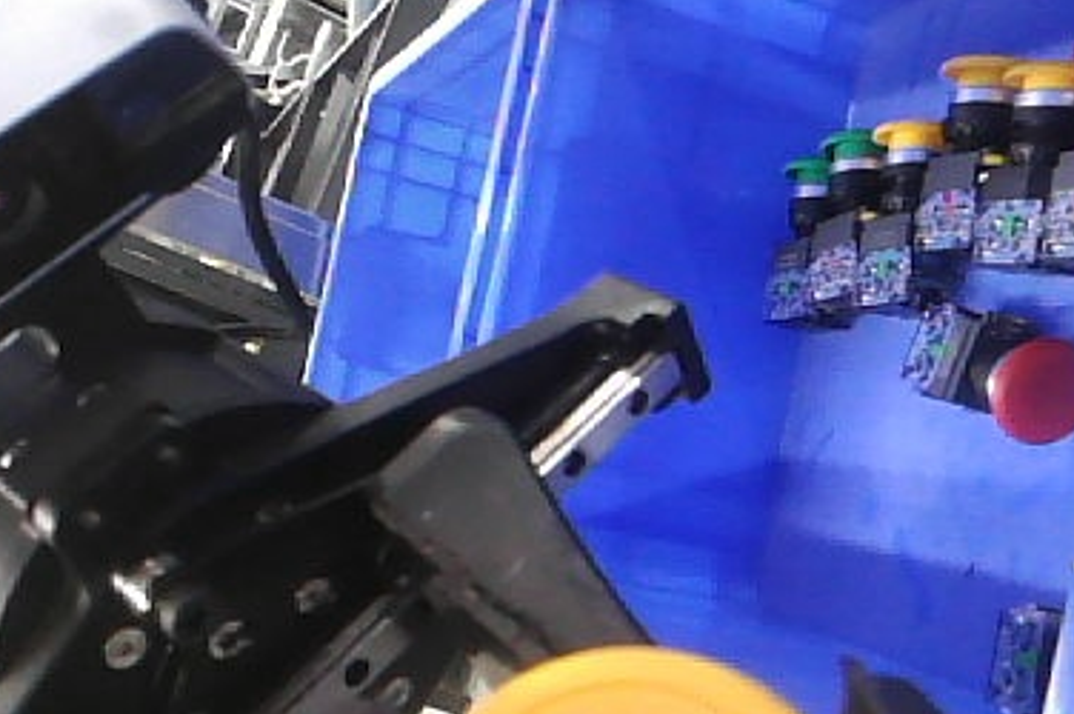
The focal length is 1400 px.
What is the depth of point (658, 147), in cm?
65.8
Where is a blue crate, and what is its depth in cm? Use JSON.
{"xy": [441, 129], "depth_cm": 104.1}
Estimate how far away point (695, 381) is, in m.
0.225
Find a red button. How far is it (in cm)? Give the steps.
Position in the image: (1044, 384)
Opposite edges: (1020, 345), (1065, 435)
Span in pixels = sqrt((1065 - 1020)**2 + (435 - 345)**2) = 101 px
Physical span ~ 3.4 cm
Depth = focal length * physical span / span in pixels = 1400 * 3.4 / 101 = 47.1 cm
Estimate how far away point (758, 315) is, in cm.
68.1
